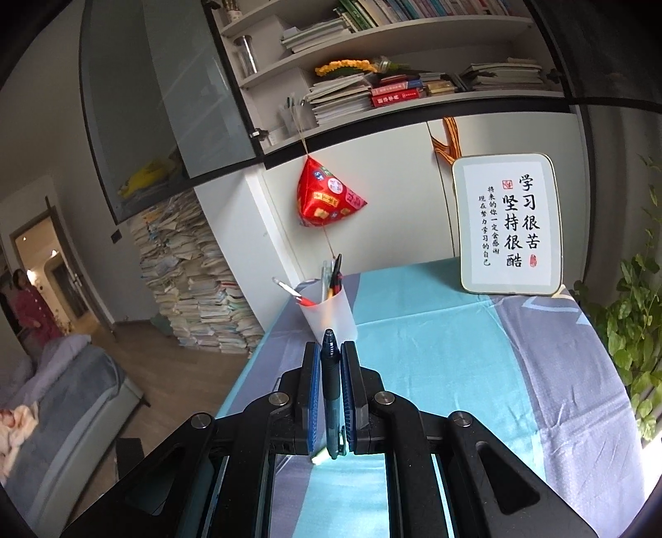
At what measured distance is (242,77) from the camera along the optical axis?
60.4cm

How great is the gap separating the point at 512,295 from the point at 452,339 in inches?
5.75

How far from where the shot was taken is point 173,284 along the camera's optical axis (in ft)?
4.163

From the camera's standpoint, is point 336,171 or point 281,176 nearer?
point 336,171

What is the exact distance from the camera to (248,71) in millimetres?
595

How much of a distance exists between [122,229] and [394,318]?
7.619 ft

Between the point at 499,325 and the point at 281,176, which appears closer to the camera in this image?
the point at 499,325

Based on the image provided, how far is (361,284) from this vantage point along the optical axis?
1.802 feet

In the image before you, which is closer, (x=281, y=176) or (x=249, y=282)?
(x=281, y=176)

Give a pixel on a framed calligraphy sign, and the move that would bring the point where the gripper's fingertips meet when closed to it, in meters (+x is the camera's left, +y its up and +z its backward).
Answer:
(511, 226), offset (-0.298, 0.129, -0.203)

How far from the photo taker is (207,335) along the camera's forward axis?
1382 millimetres

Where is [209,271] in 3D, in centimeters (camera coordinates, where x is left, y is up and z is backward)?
(54.3, 5.2, -107.6)

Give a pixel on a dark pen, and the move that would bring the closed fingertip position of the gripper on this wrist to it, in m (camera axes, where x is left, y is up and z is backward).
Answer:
(331, 373), offset (0.000, -0.004, 0.018)

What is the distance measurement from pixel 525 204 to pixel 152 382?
1994mm

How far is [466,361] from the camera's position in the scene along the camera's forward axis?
0.287m

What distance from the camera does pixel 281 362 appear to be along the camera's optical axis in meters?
0.410

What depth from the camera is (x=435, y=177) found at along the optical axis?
609 millimetres

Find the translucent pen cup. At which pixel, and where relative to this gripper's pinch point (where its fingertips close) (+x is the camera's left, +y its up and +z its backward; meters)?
[331,319], offset (-0.003, -0.017, -0.243)

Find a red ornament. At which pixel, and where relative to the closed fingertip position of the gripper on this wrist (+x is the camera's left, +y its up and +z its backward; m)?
[327, 199], offset (0.005, 0.244, -0.482)

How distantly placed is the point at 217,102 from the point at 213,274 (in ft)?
2.441

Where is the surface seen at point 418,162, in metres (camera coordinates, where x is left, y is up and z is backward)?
(-0.239, 0.323, -0.602)
